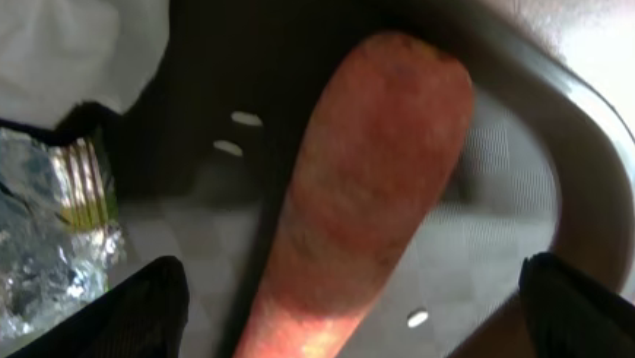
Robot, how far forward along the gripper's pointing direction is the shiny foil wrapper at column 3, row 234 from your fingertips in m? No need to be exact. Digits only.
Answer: 0.02
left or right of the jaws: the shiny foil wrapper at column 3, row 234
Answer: left
